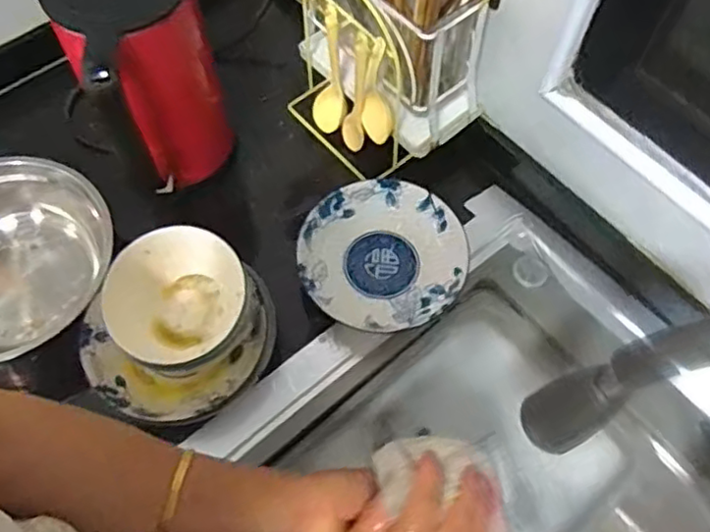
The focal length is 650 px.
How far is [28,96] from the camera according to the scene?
2.773 ft

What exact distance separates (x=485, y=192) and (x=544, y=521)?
0.359 metres

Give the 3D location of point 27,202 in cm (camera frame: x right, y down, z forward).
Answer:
(-35.7, -6.9, 71.6)

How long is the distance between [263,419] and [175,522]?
0.228m

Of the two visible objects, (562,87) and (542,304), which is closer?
(562,87)

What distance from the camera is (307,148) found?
3.369 ft

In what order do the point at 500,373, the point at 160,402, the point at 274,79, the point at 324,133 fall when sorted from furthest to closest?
the point at 274,79 > the point at 324,133 > the point at 500,373 > the point at 160,402

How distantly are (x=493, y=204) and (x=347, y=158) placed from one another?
18.2 centimetres

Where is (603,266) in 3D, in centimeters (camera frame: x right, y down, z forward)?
(27.0, 0.0, 70.1)

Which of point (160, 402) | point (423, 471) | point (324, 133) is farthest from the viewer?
point (324, 133)

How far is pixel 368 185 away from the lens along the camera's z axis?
2.368 ft

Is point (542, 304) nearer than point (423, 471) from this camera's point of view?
No

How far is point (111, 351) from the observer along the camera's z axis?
646mm

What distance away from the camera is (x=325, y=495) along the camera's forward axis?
0.468 m

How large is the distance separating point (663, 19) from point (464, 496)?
15.73 inches

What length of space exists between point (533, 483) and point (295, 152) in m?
0.611

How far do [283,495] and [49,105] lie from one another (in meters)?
0.653

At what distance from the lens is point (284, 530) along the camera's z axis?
45.0 cm

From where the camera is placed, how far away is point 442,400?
0.690m

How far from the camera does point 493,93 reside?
0.722 m

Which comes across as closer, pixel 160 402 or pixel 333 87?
pixel 160 402

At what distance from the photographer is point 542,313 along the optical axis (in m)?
0.695

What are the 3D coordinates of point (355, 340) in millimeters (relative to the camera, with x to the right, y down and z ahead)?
(1, 77, 671)
